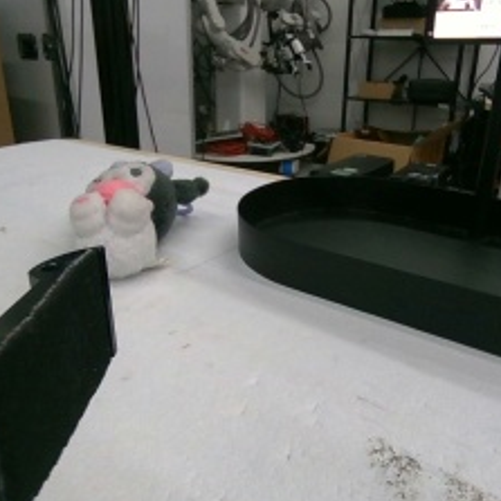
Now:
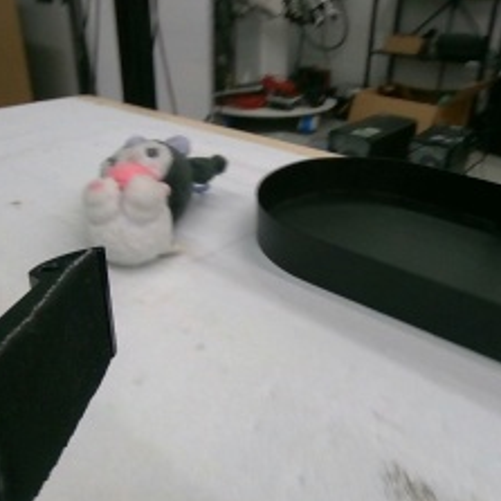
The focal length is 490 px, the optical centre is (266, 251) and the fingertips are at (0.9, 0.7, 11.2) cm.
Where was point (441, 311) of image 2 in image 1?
[420, 304]
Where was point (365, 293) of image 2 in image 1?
[346, 294]
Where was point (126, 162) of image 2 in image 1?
[111, 180]
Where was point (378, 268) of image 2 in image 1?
[357, 267]
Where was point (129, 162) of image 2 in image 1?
[114, 180]
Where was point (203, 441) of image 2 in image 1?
[191, 427]
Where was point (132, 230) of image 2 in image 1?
[117, 241]
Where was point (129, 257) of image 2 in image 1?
[114, 268]
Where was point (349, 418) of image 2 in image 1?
[334, 402]
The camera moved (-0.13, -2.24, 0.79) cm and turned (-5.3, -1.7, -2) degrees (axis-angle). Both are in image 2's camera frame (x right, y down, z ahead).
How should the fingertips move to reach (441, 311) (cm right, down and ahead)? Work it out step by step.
Same point in image 1: (420, 304)
Lens distortion: small
Without the rotation = (420, 304) rotated by (5.3, 1.7, 2) degrees = (434, 264)
Shift in y = 264 − 311 = -47 px
Pixels from centre = 264 − 251 = 13 px
Depth = (focal length × move down − pixels from centre × move ahead) / shift = (490 × (-2.24) − 13 × 0.79) / (-47) = (-1097.6 − 10.27) / (-47) = -1107.87 / (-47) = 23.6 cm
Right of the camera = (x − centre x) × depth / focal length = (441 − 266) × 23.6 / 490 = 8.4 cm
Down from the camera = (y − centre y) × depth / focal length = (311 − 251) × 23.6 / 490 = 2.9 cm
Offset = (right, down, depth) − fingertips = (8.4, 2.9, 23.6) − (0.9, 0.7, 11.2) = (7.5, 2.2, 12.4) cm
Would closing now pinch that exact spot? no
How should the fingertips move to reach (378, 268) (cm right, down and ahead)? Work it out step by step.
Same point in image 1: (357, 267)
Lens distortion: small
Without the rotation = (357, 267) rotated by (5.3, 1.7, 2) degrees = (372, 225)
Shift in y = 225 − 268 = -43 px
Pixels from centre = 225 − 251 = -26 px
Depth = (focal length × move down − pixels from centre × move ahead) / shift = (490 × (-2.24) − (-26) × 0.79) / (-43) = (-1097.6 − (-20.54)) / (-43) = -1077.06 / (-43) = 25.0 cm
Right of the camera = (x − centre x) × depth / focal length = (378 − 266) × 25.0 / 490 = 5.7 cm
Down from the camera = (y − centre y) × depth / focal length = (268 − 251) × 25.0 / 490 = 0.9 cm
Offset = (right, down, depth) − fingertips = (5.7, 0.9, 25.0) − (0.9, 0.7, 11.2) = (4.8, 0.2, 13.8) cm
Would closing now pinch that exact spot? no
